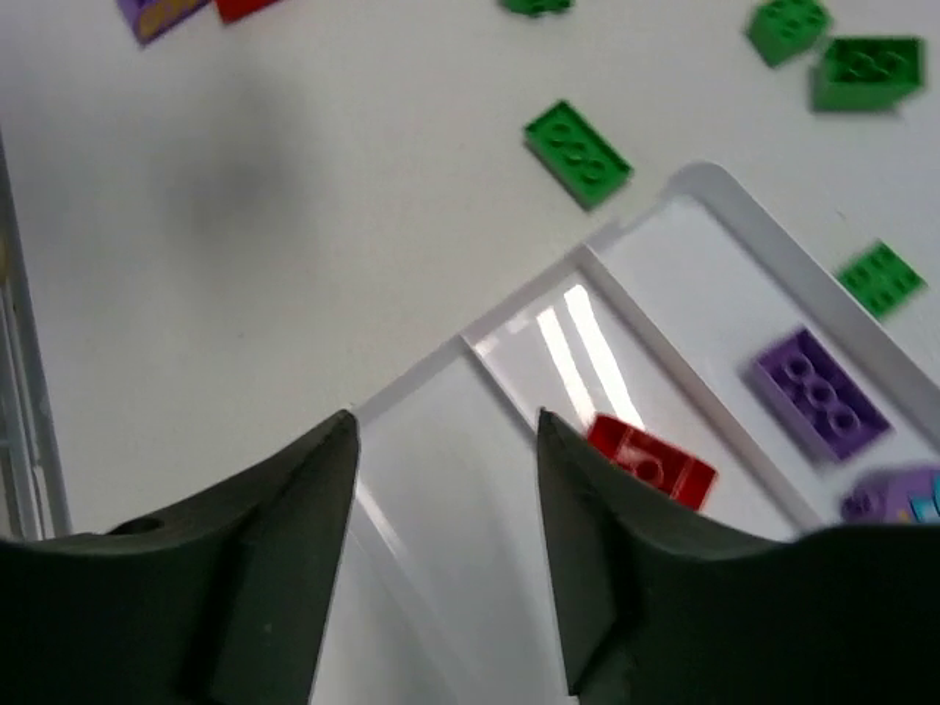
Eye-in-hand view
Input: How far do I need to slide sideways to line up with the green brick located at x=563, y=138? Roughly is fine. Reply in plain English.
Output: Around 60mm to the right.
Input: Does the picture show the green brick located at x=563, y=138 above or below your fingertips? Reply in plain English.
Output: In the picture, the green brick located at x=563, y=138 is above the fingertips.
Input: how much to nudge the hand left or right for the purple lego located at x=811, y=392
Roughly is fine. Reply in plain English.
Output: Probably 177mm to the right.
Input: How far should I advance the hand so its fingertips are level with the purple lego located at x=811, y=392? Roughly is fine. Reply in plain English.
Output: 88mm along the approach axis.
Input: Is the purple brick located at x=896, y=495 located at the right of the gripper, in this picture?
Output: yes
